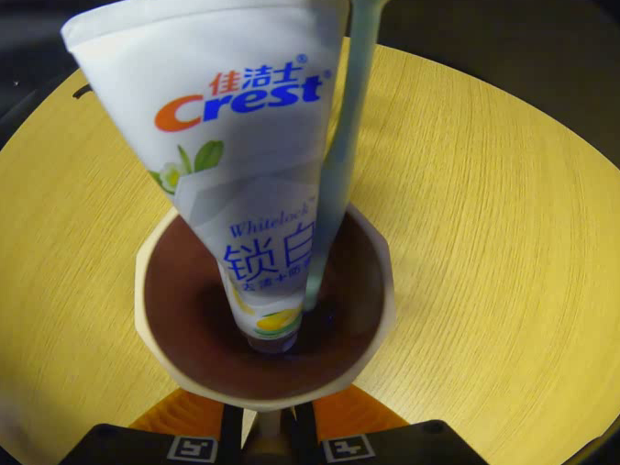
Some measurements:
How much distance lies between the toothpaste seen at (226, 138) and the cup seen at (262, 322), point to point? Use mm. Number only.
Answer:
71
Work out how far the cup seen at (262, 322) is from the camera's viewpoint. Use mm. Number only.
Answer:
95
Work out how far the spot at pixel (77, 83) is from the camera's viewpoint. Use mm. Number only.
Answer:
275
